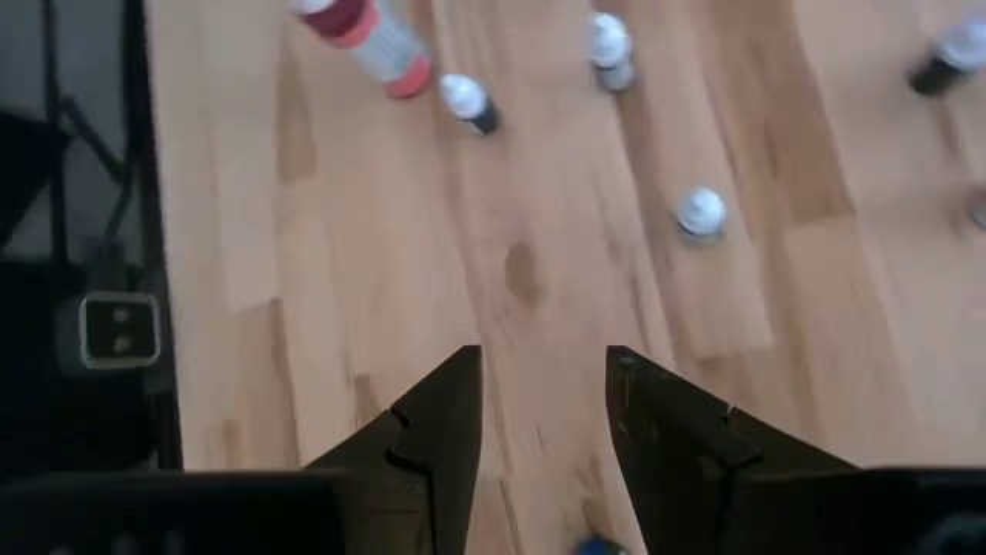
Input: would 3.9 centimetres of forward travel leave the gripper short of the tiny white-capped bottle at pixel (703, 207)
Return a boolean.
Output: True
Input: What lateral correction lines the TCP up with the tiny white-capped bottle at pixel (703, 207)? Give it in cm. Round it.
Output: 7 centimetres to the right.
